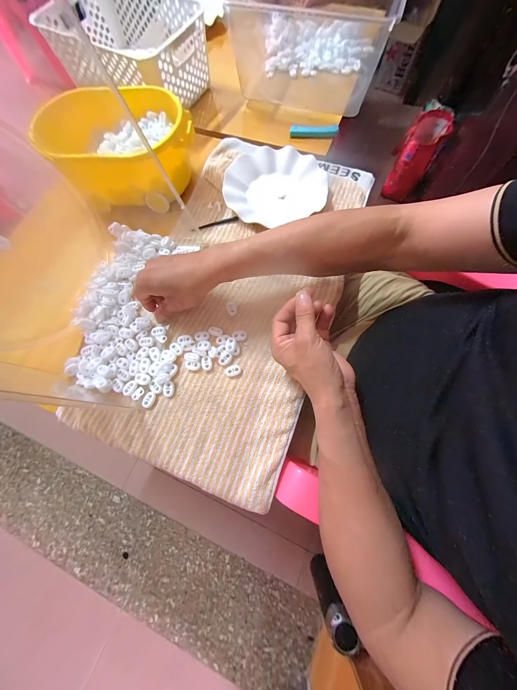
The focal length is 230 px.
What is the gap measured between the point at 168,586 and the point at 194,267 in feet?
3.006

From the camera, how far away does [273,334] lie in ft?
0.959

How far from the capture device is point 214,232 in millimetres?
415

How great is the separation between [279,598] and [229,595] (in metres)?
0.142

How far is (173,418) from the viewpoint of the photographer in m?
0.325

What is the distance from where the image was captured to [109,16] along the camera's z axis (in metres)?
0.533

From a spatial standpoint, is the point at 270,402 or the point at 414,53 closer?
the point at 270,402

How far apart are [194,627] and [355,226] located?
3.402 ft

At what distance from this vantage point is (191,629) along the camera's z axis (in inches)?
25.25

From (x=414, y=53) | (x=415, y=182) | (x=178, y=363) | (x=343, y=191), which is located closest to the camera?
(x=178, y=363)

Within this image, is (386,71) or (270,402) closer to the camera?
(270,402)

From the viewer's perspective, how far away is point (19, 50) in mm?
1305

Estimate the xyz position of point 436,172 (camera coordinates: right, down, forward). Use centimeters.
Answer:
(72.4, -69.9, 93.9)

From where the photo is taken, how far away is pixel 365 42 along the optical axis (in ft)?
1.810

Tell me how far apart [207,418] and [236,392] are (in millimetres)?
54

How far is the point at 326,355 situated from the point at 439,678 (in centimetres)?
26.2

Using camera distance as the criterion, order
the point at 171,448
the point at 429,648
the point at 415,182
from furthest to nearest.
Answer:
1. the point at 415,182
2. the point at 171,448
3. the point at 429,648

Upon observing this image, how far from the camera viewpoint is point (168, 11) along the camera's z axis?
0.486m

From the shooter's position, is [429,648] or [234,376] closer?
[429,648]

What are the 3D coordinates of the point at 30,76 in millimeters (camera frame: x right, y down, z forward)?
(-1392, -1635, 1410)

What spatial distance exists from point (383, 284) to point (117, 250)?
0.473 meters

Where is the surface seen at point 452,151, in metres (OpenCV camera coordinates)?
(0.722, -0.718, 0.858)

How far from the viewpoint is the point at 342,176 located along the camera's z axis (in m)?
0.451
